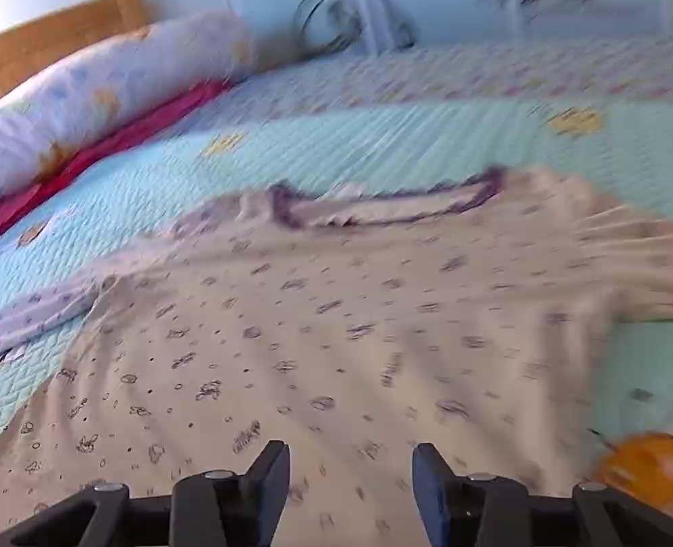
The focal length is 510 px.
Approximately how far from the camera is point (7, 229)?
851 mm

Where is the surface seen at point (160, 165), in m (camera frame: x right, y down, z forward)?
(-0.307, -0.195, 0.837)

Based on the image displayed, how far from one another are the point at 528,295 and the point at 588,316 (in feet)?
0.133

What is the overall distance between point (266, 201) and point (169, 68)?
985mm

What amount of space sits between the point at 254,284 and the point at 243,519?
0.291m

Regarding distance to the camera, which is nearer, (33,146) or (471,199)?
(471,199)

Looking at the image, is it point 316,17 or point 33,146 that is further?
point 316,17

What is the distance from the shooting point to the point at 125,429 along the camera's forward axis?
0.869 ft

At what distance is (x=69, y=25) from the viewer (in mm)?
1348

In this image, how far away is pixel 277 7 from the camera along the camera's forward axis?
222.5cm

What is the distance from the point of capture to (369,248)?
37.3cm

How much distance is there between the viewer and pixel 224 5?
7.152 feet

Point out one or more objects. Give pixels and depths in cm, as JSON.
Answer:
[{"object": "shirt", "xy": [352, 311], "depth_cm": 30.5}, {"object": "wooden headboard", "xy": [46, 39], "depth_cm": 127.7}, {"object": "long floral bolster", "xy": [12, 128], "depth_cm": 89.8}]

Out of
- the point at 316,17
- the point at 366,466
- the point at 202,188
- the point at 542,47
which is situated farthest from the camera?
the point at 316,17

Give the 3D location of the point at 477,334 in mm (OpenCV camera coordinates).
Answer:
(73, 31, 255)

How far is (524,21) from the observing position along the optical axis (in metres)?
1.792

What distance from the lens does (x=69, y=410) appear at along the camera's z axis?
295 millimetres

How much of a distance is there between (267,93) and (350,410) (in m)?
1.121
